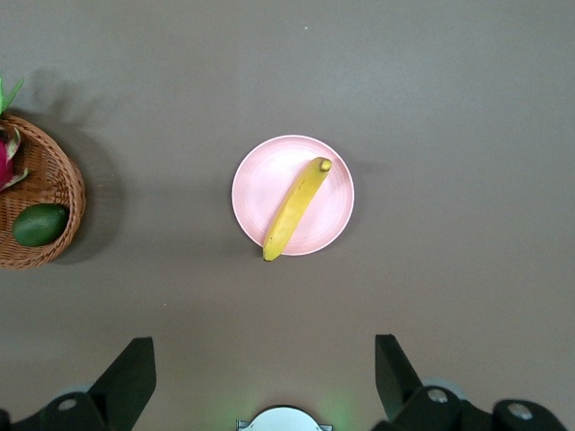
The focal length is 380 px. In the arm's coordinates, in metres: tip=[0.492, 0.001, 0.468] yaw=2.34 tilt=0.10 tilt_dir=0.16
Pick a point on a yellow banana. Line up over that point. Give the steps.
Yellow banana: at (295, 210)
Where the gripper would land: (294, 191)
Offset right in the image ≈ 0.000 m
Offset up in the image ≈ -0.030 m
Image right, in the arm's axes = (cos(yaw), sin(yaw)) = (cos(2.34), sin(2.34)) = (-0.696, 0.718)
Image up, in the arm's axes = (-sin(yaw), cos(yaw)) = (-0.718, -0.696)
Move = offset right · image right + offset up · image up = 0.000 · (-0.696, 0.718) + (-0.030) · (-0.718, -0.696) = (0.022, 0.021) m
New position = tip + move = (0.492, 0.001) + (0.022, 0.021) = (0.514, 0.022) m
Distance to move = √(0.022² + 0.021²) = 0.030 m
Lined up already (within 0.02 m)? 0.030 ≥ 0.02, so no
